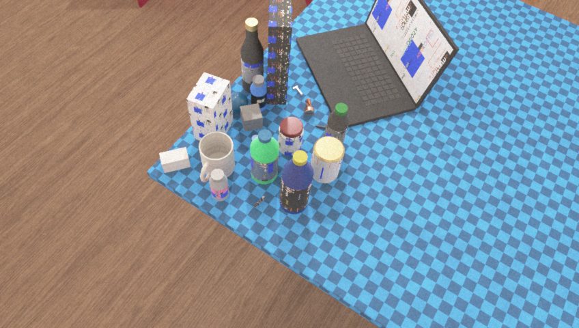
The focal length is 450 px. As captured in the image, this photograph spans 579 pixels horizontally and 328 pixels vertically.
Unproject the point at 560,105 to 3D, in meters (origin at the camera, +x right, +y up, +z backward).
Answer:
(0.796, 0.171, -1.312)

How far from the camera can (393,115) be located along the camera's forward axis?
1.254 meters

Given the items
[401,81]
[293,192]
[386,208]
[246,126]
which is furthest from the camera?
[401,81]

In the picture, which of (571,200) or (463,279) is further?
(571,200)

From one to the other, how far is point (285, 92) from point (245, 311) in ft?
3.374

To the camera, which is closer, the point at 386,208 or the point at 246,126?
the point at 386,208

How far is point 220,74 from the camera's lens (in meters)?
2.485

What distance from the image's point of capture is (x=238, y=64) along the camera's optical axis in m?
2.529

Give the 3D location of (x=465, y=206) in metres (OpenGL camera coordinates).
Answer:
(0.441, -0.105, -1.122)

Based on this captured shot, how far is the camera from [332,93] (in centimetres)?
127.0

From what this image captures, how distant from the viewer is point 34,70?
242.3cm

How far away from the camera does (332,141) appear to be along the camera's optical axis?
106.5 centimetres

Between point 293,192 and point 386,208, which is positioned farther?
point 386,208

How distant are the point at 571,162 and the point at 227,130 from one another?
932mm

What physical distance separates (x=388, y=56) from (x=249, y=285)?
110.2 cm

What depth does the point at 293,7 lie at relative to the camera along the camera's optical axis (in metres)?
2.800

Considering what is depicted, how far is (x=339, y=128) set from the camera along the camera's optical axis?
1095 millimetres

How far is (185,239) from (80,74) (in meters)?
1.153

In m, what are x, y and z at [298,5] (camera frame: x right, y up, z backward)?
(0.054, 0.999, -2.815)

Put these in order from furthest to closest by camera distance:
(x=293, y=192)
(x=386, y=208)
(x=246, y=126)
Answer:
(x=246, y=126)
(x=386, y=208)
(x=293, y=192)

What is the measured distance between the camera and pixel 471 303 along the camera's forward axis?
996 mm

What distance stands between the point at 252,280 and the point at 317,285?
37.21 inches

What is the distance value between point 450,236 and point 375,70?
53.3 centimetres
